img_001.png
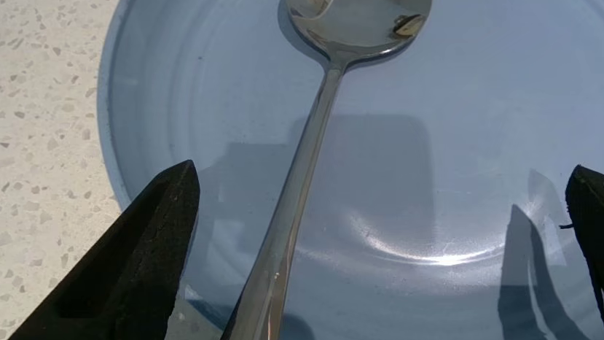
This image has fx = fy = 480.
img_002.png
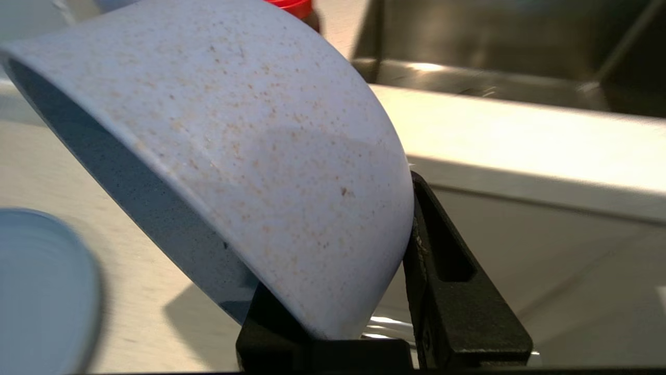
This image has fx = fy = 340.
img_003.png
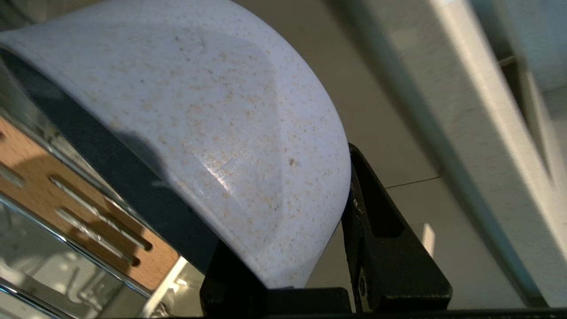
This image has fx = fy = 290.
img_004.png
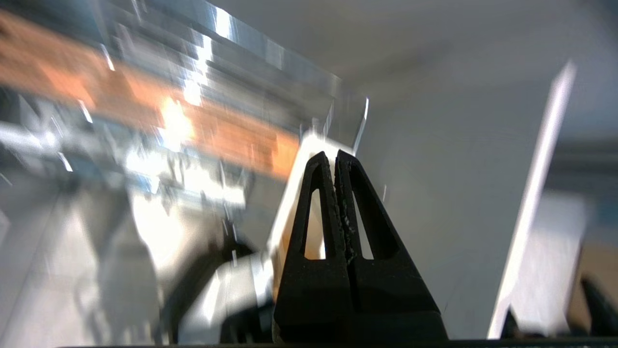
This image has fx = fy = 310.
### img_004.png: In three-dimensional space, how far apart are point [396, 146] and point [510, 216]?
~16.5 centimeters

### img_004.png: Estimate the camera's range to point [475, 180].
It's roughly 27.8 centimeters from the lens.

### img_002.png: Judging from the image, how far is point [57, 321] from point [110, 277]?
4.2 centimeters or so.

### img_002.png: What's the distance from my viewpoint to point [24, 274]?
The camera is 27.3 centimeters from point [24, 274].

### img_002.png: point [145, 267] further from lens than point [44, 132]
No.

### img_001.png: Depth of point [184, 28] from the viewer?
That's 16.9 centimeters.

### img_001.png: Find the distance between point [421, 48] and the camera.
It's 16.9 centimeters away.

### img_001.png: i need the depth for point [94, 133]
Roughly 17.6 centimeters from the viewpoint.

